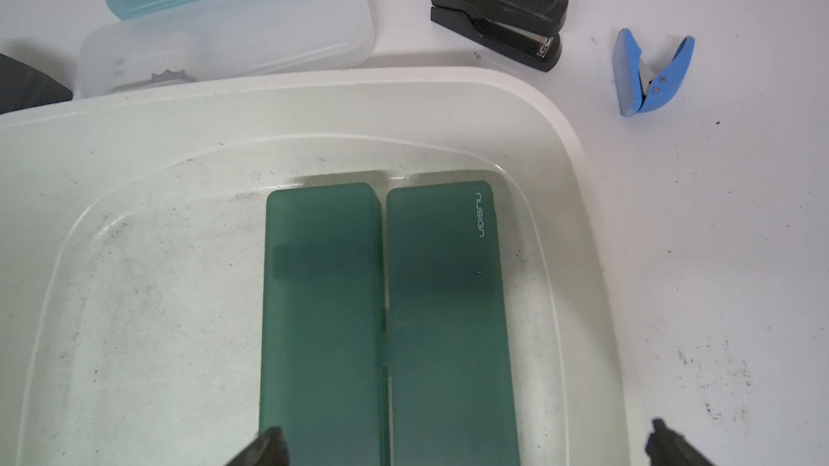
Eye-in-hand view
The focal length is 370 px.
i want the white box located at 330,94 where the blue clip located at 651,71 is. how far left/right, up/down and forward/back in camera terms?
=> 20.9 centimetres to the right; 3.6 centimetres up; 5.8 centimetres forward
If we drive the gripper forward 20 centimetres, do the fingertips stop short of the point where they'd be even with the black stapler located at 498,15? Answer yes or no.
=> yes
which direction does the black stapler located at 498,15 need to be dragged to reach the white box located at 330,94, right or left?
=> left
